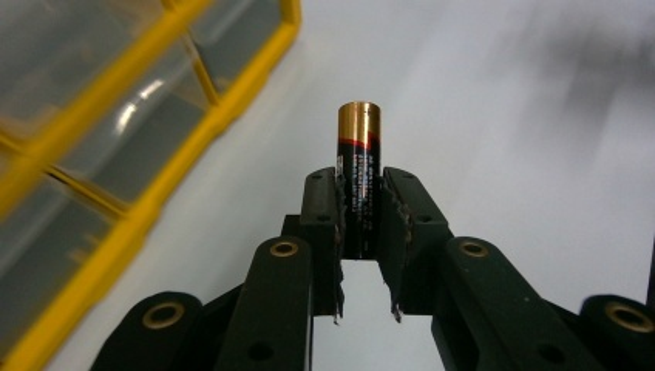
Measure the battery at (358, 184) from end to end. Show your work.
Actual size ~ 4.3 cm
Edge pixels: (357, 102), (360, 258)
Size in the image = sqrt((360 - 357)**2 + (258 - 102)**2) = 156 px
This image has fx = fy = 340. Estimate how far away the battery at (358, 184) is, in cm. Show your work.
Distance = focal length * actual size / size in the image = 340 * 4.3 / 156 = 9.4 cm
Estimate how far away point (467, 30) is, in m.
0.374
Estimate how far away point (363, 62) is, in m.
0.355
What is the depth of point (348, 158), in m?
0.092
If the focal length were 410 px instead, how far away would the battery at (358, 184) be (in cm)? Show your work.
Distance = focal length * actual size / size in the image = 410 * 4.3 / 156 = 11.3 cm
